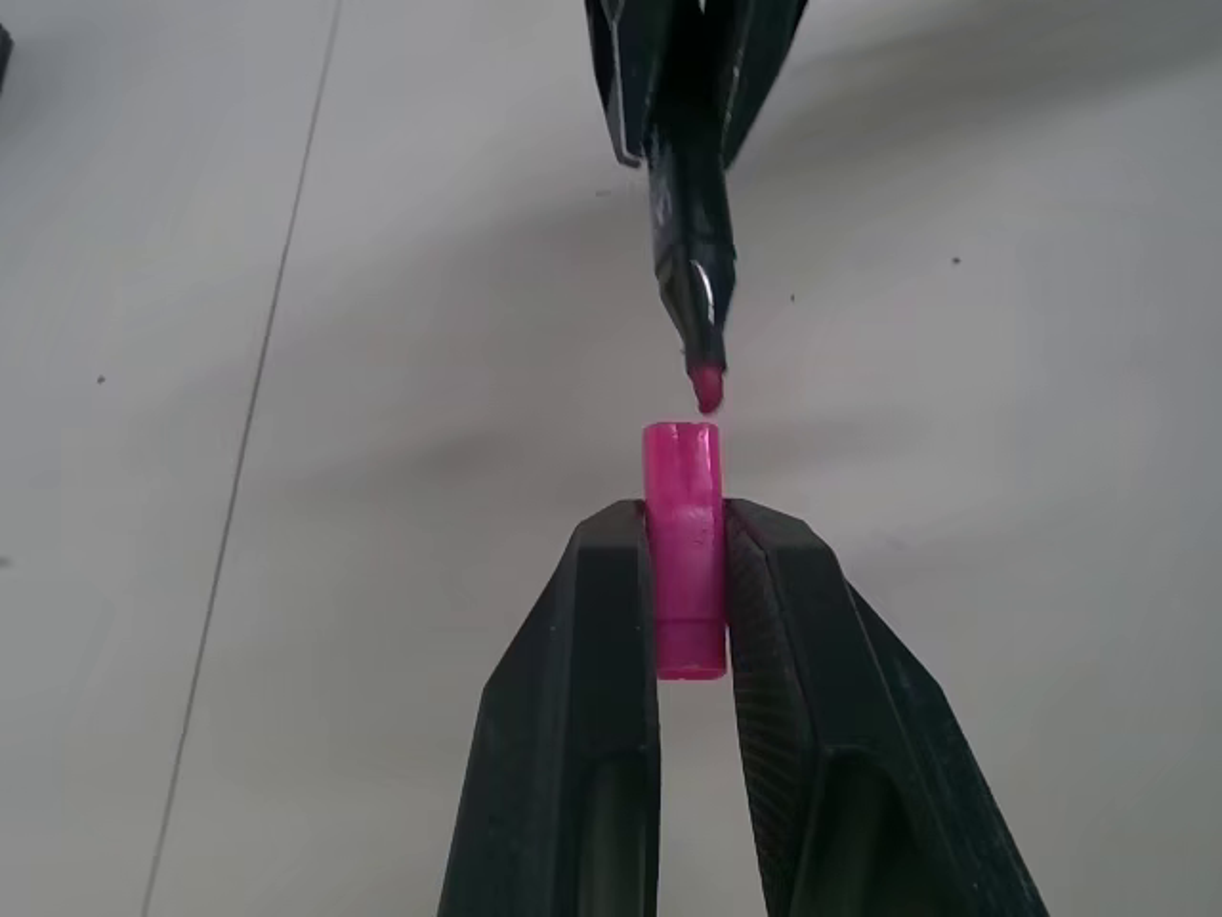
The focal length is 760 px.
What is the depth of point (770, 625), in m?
0.07
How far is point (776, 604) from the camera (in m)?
0.07
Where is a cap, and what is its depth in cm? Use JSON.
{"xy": [684, 545], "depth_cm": 9.4}
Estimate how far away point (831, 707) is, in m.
0.06
